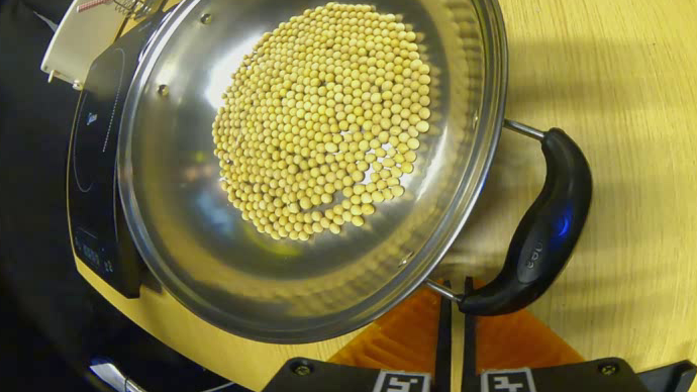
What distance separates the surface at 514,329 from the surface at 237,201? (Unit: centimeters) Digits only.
19.9

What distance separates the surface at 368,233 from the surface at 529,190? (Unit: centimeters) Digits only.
9.0

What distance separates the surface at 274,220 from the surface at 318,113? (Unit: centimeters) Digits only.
8.3

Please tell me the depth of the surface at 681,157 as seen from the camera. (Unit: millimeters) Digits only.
105

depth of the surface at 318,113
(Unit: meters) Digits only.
0.198

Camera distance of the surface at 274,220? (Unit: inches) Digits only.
8.3

